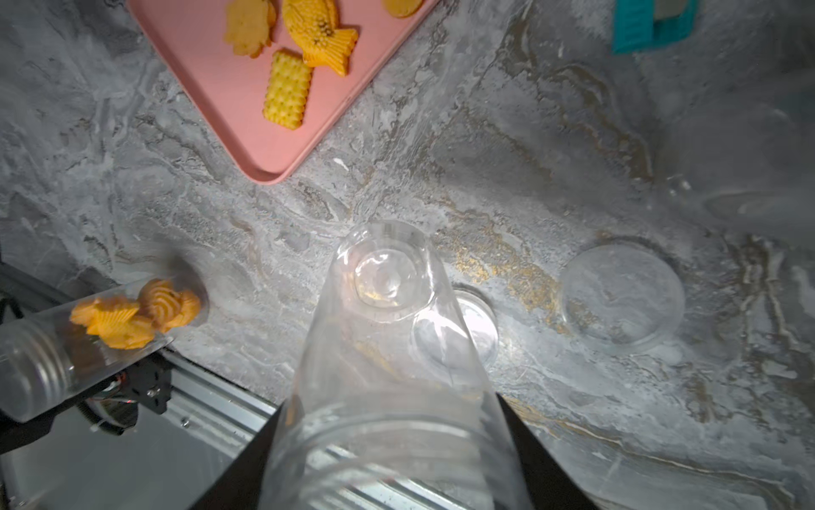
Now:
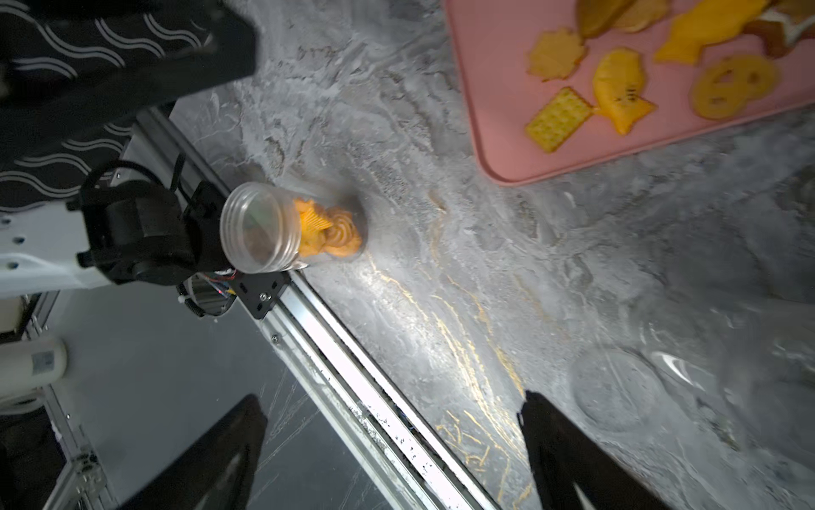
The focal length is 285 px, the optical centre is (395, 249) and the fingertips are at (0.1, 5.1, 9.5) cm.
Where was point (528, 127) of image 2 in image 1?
[265, 112]
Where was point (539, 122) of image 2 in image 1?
[270, 102]
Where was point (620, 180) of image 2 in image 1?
[371, 121]
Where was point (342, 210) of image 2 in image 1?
[160, 281]
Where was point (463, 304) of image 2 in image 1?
[308, 313]
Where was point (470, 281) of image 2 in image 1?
[302, 289]
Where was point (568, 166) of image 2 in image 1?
[317, 132]
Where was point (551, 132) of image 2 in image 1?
[285, 107]
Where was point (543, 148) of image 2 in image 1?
[288, 127]
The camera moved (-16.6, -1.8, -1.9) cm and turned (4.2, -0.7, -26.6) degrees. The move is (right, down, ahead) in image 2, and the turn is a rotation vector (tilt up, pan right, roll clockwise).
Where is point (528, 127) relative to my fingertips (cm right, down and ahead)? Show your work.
Same point in image 1: (265, 112)
Lens distortion: small
Without the rotation = (265, 112) rotated by (-4.2, 0.7, 26.6) degrees = (341, 96)
Disparity in x = 341 - 528 = -187 px
Pixels from centre = 341 - 395 = -54 px
Depth = (focal length * move right - pixels from centre * move ahead) / disparity = (285 * (-16.6) - (-54) * (-1.9)) / (-187) = (-4731 - 102.6) / (-187) = -4833.6 / (-187) = 25.8 cm
Right of the camera: about 12.1 cm
Down from the camera: about -10.4 cm
Offset = (right, down, depth) - fingertips = (12.1, -10.4, 25.8) - (0.1, 5.1, 9.5) = (12.0, -15.5, 16.3) cm
If I closed now, would that point be between the fingertips? no
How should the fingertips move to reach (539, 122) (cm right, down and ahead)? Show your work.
Same point in image 1: (270, 102)
Lens distortion: small
Without the rotation = (270, 102) rotated by (-4.2, 0.7, 26.6) degrees = (350, 90)
Disparity in x = 350 - 539 = -189 px
Pixels from centre = 350 - 395 = -45 px
Depth = (focal length * move right - pixels from centre * move ahead) / disparity = (285 * (-16.6) - (-45) * (-1.9)) / (-189) = (-4731 - 85.5) / (-189) = -4816.5 / (-189) = 25.5 cm
Right of the camera: about 12.9 cm
Down from the camera: about -10.7 cm
Offset = (right, down, depth) - fingertips = (12.9, -10.7, 25.5) - (0.1, 5.1, 9.5) = (12.8, -15.8, 16.0) cm
If I closed now, would that point be between the fingertips? no
